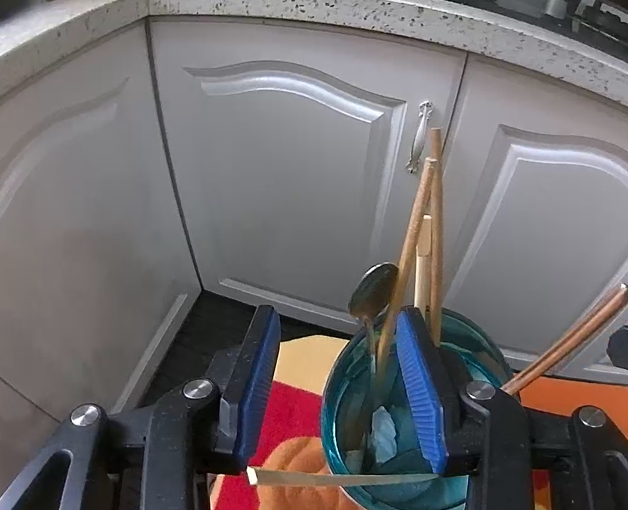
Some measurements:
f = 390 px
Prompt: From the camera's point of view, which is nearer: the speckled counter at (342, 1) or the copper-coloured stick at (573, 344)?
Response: copper-coloured stick

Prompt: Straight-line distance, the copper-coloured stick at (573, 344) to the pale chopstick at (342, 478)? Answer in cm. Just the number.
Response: 13.5

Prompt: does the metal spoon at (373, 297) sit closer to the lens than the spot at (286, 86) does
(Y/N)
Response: Y.

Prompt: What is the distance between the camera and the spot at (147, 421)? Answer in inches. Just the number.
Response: 2.9

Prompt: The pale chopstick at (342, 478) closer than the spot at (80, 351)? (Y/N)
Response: Y.

